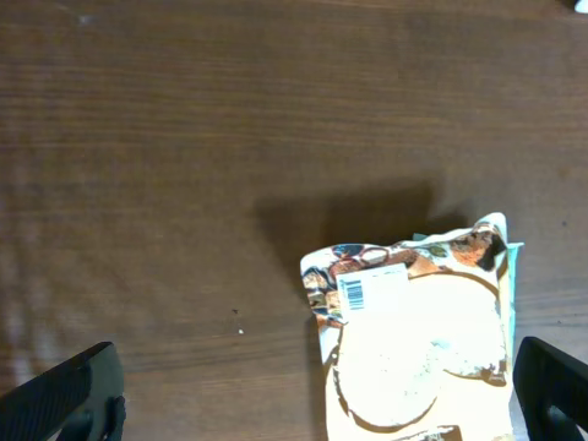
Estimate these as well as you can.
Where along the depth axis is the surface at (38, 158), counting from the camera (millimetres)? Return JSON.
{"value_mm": 281}
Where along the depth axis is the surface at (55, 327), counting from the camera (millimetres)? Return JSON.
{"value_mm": 290}
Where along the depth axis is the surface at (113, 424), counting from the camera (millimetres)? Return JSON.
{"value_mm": 94}
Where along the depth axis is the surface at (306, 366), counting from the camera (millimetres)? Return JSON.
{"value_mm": 314}
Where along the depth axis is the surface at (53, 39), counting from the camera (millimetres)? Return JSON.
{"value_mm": 277}
